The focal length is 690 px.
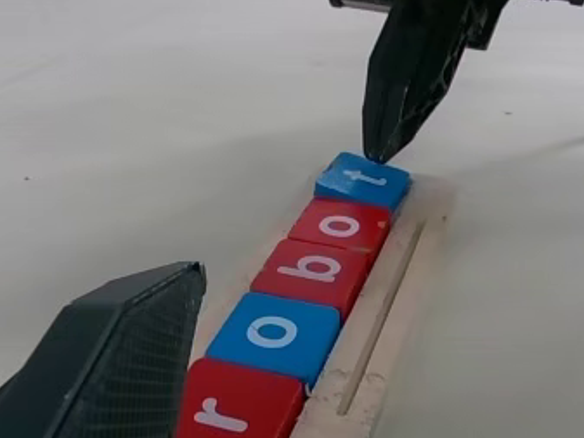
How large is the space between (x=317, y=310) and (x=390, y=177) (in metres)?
0.09

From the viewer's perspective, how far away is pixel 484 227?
0.915 ft

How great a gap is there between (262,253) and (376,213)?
44 mm

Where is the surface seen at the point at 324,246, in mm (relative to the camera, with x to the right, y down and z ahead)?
(12, 10, 238)

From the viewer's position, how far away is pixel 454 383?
0.674 feet

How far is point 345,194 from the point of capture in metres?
0.26

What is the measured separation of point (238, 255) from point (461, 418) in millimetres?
109

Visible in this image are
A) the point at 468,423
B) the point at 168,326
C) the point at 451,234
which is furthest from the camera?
the point at 451,234

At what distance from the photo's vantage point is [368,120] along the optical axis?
0.28 meters

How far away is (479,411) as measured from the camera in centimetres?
19.5

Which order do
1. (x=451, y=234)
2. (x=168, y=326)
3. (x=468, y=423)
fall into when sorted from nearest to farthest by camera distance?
1. (x=168, y=326)
2. (x=468, y=423)
3. (x=451, y=234)

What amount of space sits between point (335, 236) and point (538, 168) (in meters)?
0.14

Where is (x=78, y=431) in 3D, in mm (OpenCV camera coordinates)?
(-20, 20, 66)

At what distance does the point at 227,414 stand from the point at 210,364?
1.9 centimetres

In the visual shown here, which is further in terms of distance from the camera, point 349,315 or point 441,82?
point 441,82

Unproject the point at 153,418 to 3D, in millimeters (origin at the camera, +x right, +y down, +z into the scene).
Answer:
(-16, 24, 84)

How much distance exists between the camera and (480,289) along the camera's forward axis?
245 millimetres

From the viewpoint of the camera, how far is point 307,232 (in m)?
0.24

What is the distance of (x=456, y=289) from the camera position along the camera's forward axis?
246 mm

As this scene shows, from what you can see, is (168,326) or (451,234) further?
(451,234)

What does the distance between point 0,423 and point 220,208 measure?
9.06 inches

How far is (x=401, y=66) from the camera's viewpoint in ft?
0.89
